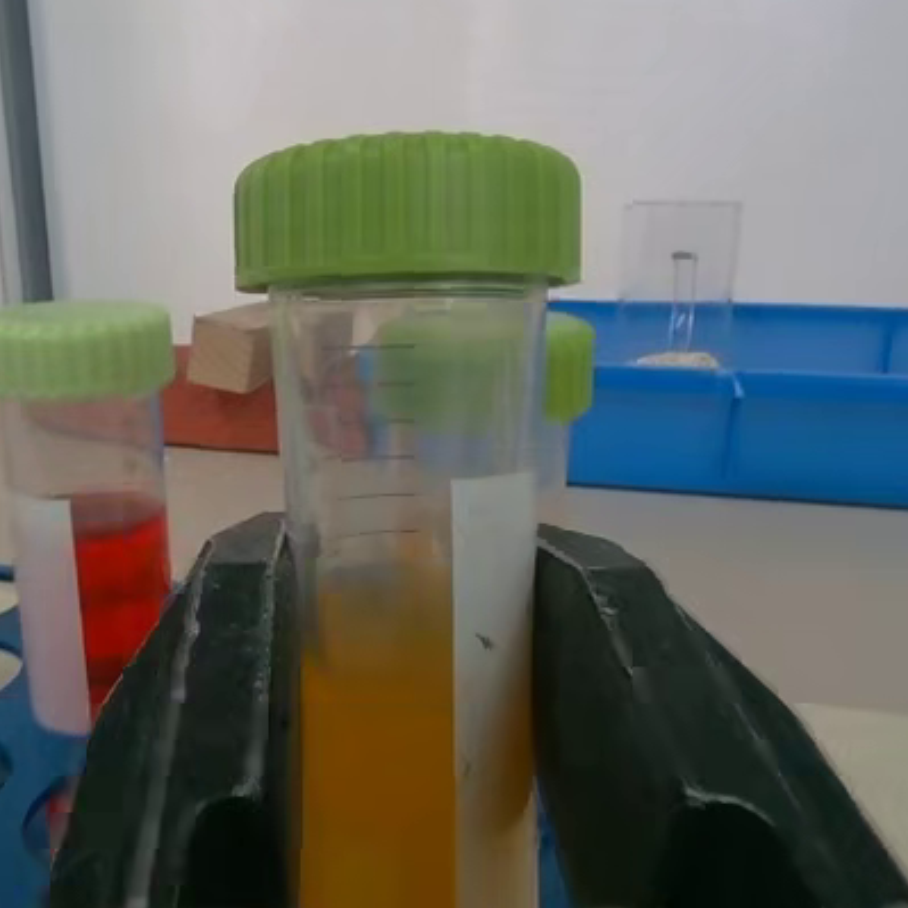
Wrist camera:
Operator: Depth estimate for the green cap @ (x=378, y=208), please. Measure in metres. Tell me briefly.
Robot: The green cap @ (x=378, y=208) appears at a camera distance of 0.073 m.
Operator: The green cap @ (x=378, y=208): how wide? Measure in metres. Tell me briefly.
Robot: The physical width of the green cap @ (x=378, y=208) comes out to 0.011 m.
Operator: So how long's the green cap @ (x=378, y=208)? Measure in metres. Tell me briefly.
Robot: Measured end to end, the green cap @ (x=378, y=208) is approximately 0.031 m.
